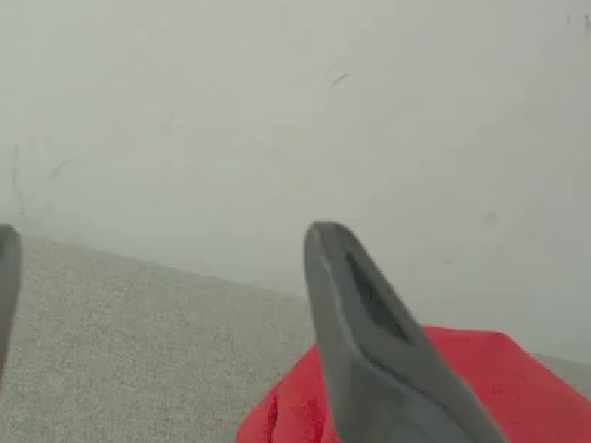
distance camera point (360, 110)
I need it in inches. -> ~21.7 in
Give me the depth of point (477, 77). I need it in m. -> ~0.545 m
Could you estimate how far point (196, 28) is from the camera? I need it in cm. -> ~51.3 cm
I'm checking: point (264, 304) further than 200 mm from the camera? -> yes
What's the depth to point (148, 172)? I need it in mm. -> ~563 mm
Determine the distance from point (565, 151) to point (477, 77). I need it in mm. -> ~92 mm
